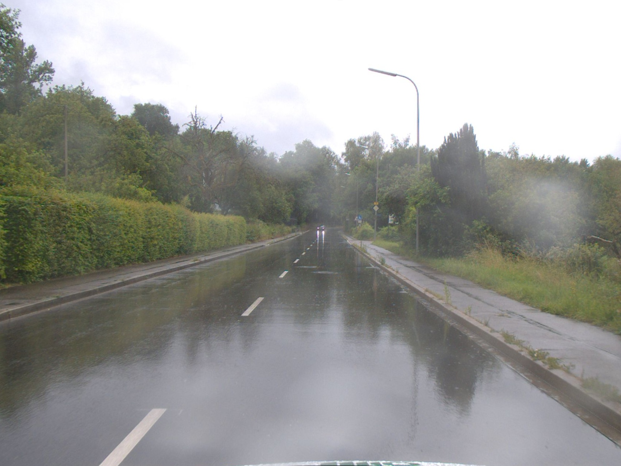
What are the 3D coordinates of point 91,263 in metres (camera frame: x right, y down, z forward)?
(-6.56, 0.86, 19.14)

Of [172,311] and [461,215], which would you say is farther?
[172,311]

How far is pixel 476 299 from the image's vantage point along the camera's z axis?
1304cm

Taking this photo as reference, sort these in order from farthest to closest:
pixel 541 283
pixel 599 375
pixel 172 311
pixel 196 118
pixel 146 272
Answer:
1. pixel 196 118
2. pixel 172 311
3. pixel 146 272
4. pixel 541 283
5. pixel 599 375

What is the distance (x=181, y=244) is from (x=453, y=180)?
13.1 m

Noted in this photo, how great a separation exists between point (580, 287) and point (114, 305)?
14.4 m

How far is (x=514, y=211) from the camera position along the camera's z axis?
25564 mm

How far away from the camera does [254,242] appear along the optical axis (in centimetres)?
5826

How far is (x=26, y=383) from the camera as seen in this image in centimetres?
1495

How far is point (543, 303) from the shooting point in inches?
481

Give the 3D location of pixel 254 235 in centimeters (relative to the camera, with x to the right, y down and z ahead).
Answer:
(-520, 27, 5858)

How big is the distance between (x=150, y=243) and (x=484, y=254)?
41.9 ft

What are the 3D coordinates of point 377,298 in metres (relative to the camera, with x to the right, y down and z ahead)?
(6.38, 5.85, 59.08)

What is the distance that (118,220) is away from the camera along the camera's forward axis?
69.5 feet

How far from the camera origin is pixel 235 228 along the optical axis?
151ft

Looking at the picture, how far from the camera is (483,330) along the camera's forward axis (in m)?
9.27

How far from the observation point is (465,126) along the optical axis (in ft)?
86.6

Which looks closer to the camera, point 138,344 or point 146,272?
point 138,344

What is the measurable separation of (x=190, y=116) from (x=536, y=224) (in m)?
41.7

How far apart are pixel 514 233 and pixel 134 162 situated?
43.0m

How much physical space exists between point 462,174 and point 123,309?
1397 cm

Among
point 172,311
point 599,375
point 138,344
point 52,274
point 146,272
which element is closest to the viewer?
point 599,375

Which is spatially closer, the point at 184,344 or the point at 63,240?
the point at 184,344
